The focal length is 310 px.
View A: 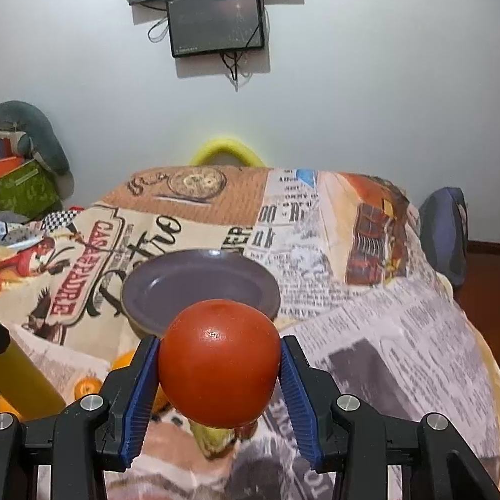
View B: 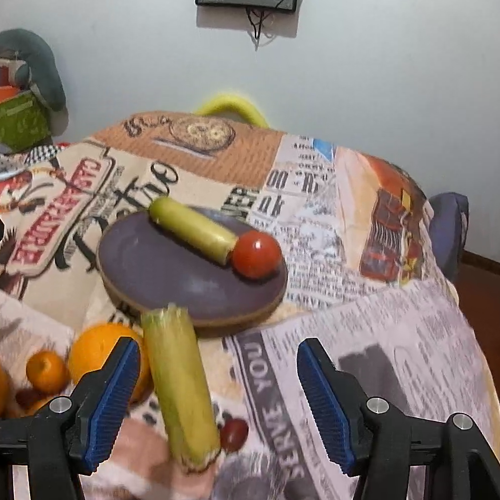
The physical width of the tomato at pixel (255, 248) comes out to 4.8 centimeters.
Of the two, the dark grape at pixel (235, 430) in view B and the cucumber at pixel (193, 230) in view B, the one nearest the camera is the dark grape.
